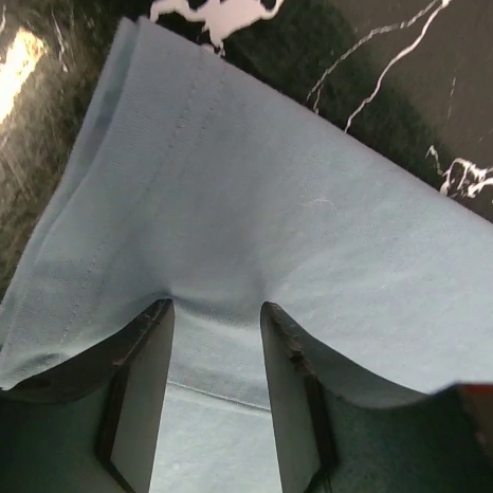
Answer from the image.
The side-to-side move that centers the gripper on the fabric located at (210, 195) is 0.1 cm left.
The range from the camera to the fabric located at (210, 195) is 12.8 cm.
